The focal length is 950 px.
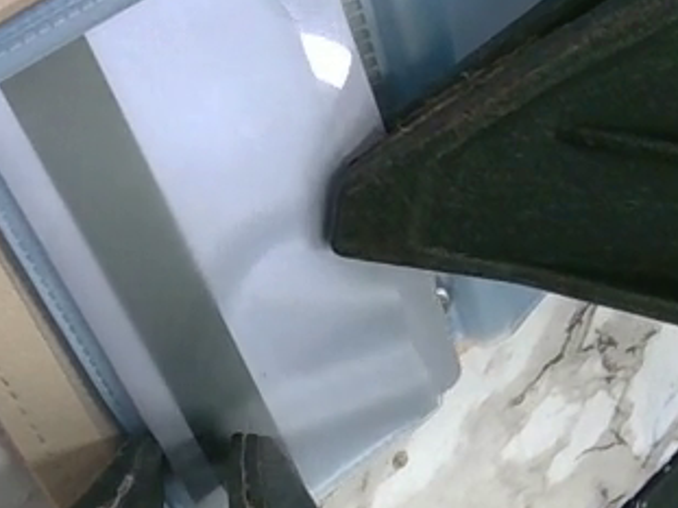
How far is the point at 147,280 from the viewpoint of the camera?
13.9cm

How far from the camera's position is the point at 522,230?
144 mm

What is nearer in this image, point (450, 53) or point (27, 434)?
point (27, 434)

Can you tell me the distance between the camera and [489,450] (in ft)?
0.70

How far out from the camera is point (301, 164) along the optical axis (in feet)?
0.49

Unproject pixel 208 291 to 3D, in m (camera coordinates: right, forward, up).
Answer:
(-0.021, 0.145, -0.006)

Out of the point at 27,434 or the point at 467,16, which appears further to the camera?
the point at 467,16

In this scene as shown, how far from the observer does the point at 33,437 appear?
13.4 cm

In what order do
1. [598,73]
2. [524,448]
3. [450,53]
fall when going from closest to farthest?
[598,73], [450,53], [524,448]

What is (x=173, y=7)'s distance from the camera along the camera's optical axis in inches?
5.26

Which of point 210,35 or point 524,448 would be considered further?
point 524,448

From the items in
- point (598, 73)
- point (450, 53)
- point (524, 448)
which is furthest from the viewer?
point (524, 448)

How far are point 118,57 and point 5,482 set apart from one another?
0.06 metres

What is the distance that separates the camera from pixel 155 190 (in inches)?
5.38

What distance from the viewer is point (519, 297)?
0.666 feet

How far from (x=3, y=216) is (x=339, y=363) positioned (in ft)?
0.21

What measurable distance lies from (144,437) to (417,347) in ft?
0.19

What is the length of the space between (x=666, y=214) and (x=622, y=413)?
0.392 feet

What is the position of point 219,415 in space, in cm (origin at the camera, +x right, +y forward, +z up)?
(-2.0, 15.2, -2.6)

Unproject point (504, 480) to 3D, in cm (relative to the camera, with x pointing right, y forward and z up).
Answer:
(3.8, 22.0, -5.3)

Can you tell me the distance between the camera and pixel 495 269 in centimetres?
14.7

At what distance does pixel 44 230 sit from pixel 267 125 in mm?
38

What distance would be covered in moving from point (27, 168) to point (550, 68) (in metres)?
0.07
